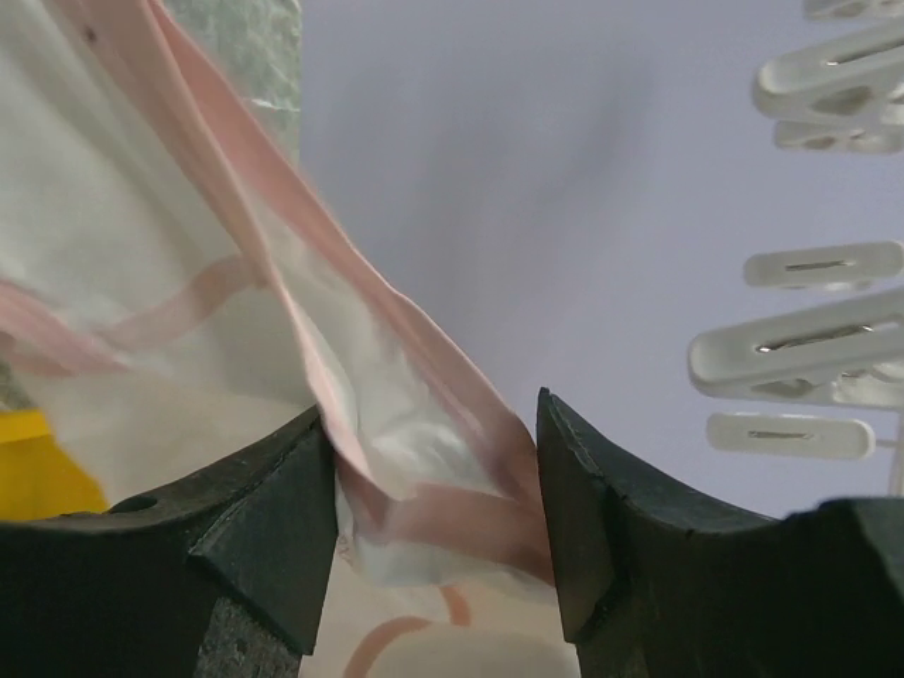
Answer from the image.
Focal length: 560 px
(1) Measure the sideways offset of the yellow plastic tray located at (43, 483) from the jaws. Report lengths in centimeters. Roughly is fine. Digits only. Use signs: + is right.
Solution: -23
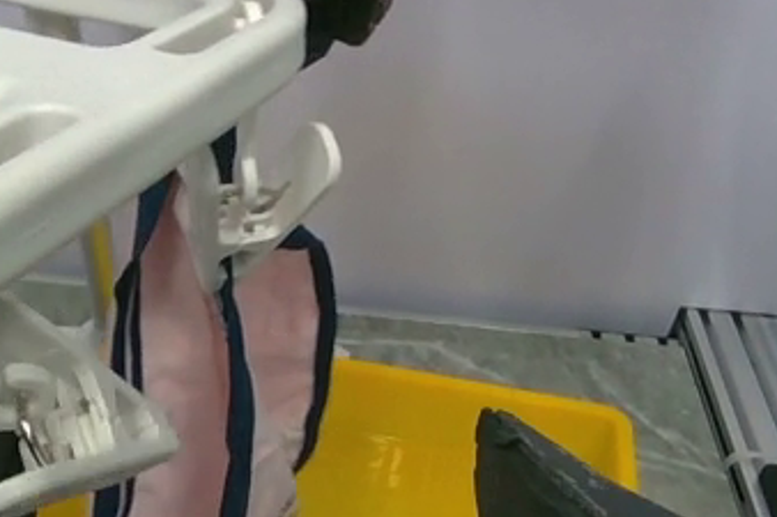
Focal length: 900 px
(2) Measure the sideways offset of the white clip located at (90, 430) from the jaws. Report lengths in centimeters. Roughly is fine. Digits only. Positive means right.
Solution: -2
